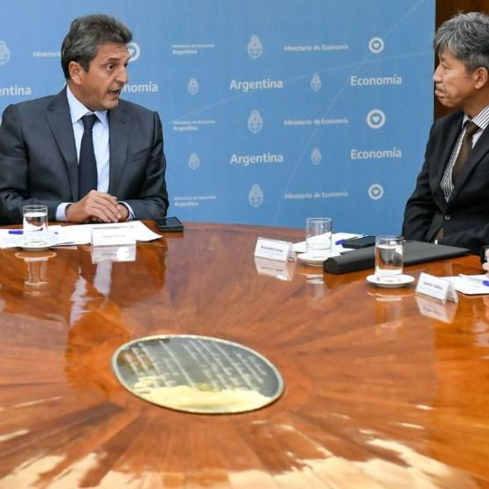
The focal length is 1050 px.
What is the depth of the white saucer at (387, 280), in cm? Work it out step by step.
Edge pixels: (366, 281), (414, 280)
Physical size across the view ≈ 12.9 cm
Size in the image = √((414 - 366)² + (281 - 280)²) = 48 px
Depth = focal length × physical size / size in the image = 1050 × 12.9 / 48 = 282.2 cm
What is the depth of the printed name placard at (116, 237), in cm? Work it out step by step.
Edge pixels: (90, 236), (134, 236)
Physical size across the view ≈ 14.6 cm
Size in the image = 134 - 90 = 44 px
Depth = focal length × physical size / size in the image = 1050 × 14.6 / 44 = 348.4 cm
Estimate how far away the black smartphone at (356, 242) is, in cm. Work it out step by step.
Edge pixels: (341, 245), (375, 239)
Physical size across the view ≈ 11.0 cm
Size in the image = √((375 - 341)² + (245 - 239)²) = 35 px
Depth = focal length × physical size / size in the image = 1050 × 11.0 / 35 = 330.0 cm
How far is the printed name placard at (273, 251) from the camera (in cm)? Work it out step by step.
Edge pixels: (254, 246), (292, 253)
Physical size across the view ≈ 11.8 cm
Size in the image = √((292 - 254)² + (253 - 246)²) = 39 px
Depth = focal length × physical size / size in the image = 1050 × 11.8 / 39 = 317.7 cm
